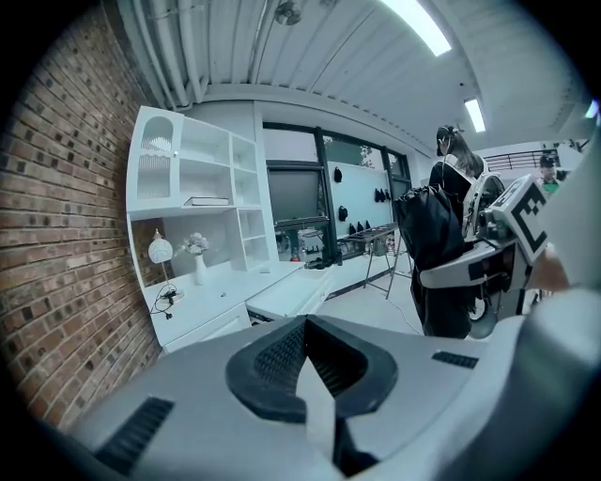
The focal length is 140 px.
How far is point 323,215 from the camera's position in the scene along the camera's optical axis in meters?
2.065

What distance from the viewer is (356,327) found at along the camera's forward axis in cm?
8.2

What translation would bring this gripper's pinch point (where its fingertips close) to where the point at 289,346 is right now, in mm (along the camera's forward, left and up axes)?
(-31, 16, -13)

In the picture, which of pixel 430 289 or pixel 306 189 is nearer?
pixel 430 289

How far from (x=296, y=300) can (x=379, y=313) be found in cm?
120.6

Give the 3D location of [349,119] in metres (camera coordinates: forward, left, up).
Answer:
(1.746, -0.733, 1.925)

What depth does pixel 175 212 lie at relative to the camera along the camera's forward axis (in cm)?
70.9

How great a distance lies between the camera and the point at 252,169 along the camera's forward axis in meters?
1.193

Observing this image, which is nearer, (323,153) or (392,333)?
(392,333)

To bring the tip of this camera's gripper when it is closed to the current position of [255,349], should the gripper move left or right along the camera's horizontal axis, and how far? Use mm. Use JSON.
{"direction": "left", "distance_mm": 32}

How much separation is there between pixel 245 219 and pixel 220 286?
0.729 metres

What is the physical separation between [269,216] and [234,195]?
0.478 metres

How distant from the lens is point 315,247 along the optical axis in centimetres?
223.0

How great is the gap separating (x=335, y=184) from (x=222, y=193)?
1716mm

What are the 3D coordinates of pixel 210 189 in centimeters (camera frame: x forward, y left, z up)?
(101.7, 76.3, 44.5)

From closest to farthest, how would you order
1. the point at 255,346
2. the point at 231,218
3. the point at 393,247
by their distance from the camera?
the point at 255,346 < the point at 231,218 < the point at 393,247

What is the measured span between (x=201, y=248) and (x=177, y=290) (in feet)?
1.005

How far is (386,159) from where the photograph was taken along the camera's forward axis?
255.4 centimetres

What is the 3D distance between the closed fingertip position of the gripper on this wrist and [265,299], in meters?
0.669

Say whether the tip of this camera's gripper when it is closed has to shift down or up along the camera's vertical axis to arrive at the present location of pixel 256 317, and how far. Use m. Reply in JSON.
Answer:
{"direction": "down", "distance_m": 0.309}

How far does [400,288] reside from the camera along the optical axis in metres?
1.733

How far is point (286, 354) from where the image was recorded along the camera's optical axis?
0.249 feet

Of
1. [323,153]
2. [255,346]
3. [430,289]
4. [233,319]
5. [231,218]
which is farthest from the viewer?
[323,153]

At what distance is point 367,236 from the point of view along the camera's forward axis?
177.2 cm

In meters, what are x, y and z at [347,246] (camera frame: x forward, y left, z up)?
(2.346, -0.766, -0.065)

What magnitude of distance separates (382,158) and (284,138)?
218.6 centimetres

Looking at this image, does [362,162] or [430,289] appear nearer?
[430,289]
